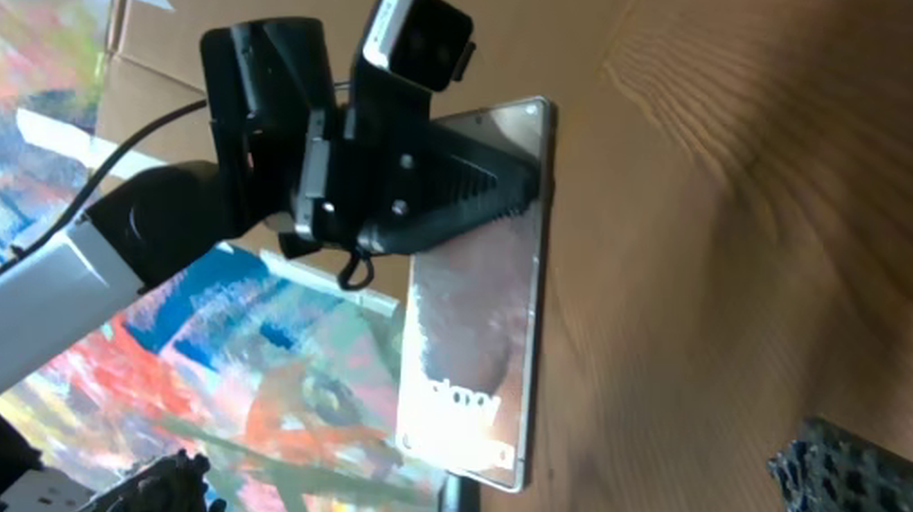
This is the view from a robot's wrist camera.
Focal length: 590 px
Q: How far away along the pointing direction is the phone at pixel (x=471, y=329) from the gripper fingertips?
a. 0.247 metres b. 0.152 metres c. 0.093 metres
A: b
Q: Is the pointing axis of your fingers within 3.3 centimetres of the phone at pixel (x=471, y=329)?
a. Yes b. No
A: b
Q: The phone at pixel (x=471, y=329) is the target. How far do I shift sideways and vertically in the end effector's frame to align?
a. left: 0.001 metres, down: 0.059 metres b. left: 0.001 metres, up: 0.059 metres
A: a
